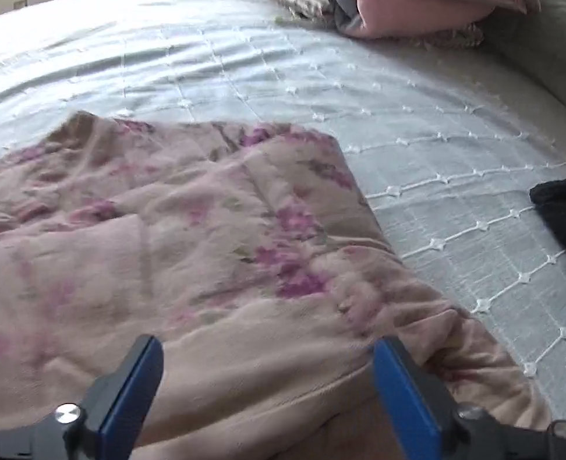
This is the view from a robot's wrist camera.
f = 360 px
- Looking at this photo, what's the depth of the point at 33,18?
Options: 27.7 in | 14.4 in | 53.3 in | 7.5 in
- 27.7 in
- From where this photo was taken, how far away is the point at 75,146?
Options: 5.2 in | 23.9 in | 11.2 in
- 11.2 in
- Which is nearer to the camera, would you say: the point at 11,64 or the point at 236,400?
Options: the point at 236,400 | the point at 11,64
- the point at 236,400
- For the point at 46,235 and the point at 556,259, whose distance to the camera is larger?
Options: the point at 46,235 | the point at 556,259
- the point at 556,259
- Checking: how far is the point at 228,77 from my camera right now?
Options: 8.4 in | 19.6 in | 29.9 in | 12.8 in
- 19.6 in
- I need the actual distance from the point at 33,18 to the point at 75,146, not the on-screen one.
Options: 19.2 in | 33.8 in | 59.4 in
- 33.8 in
